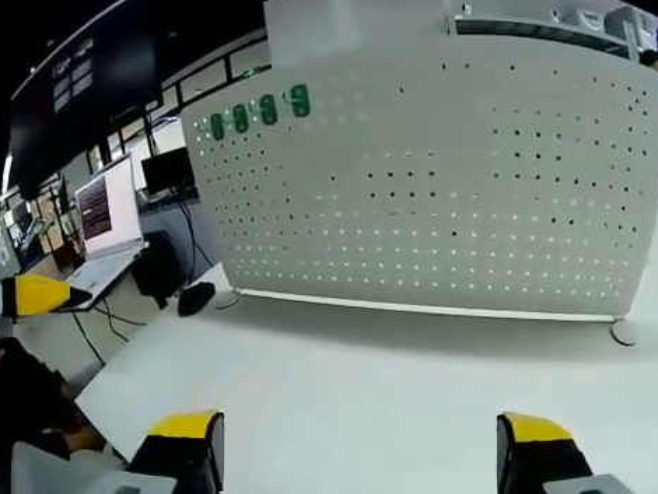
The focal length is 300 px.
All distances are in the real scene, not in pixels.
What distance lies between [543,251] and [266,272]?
17.17 inches

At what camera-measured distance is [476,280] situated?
0.361 meters

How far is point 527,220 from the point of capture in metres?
0.298

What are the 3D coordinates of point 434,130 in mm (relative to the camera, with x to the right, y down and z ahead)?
(117, -136, 305)

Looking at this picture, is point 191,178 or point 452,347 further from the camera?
point 191,178

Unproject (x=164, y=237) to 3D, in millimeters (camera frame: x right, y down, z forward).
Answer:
(-1540, -126, 2466)

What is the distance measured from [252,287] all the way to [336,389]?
294 mm

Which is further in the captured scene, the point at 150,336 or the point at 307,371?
the point at 150,336

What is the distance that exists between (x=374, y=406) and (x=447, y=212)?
0.802 feet

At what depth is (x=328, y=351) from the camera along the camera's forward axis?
0.381 m

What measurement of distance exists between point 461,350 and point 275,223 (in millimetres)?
327

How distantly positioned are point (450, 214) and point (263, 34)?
4048 millimetres

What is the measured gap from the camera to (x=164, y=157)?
2.517 meters

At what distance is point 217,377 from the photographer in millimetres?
369

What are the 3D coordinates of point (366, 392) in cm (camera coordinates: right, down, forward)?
(4.0, 16.5, 30.5)

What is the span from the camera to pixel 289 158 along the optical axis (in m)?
0.398

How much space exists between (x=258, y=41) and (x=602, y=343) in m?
4.322

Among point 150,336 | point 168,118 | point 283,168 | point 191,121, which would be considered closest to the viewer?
point 283,168

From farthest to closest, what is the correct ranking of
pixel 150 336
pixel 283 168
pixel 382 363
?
1. pixel 150 336
2. pixel 283 168
3. pixel 382 363

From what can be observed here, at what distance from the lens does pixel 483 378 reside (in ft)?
0.920

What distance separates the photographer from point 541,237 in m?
0.297

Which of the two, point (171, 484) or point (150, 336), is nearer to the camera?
point (171, 484)

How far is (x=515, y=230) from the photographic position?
31.0cm
